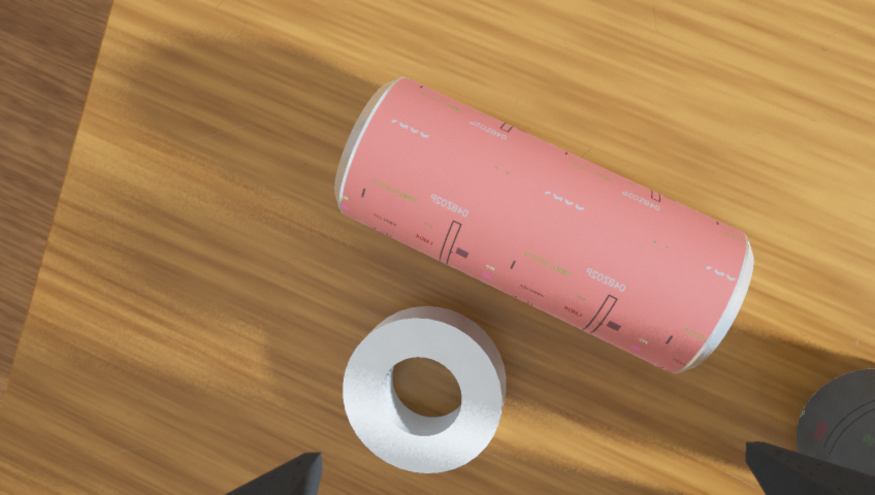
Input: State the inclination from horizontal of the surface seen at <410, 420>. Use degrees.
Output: 90
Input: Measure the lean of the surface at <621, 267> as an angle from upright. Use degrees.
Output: 84
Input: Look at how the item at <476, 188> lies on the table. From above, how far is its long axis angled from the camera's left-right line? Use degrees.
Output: 24
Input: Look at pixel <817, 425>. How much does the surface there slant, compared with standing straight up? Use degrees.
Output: 0
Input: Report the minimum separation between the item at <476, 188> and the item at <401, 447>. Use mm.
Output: 24
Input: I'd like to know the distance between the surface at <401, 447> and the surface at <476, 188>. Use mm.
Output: 114
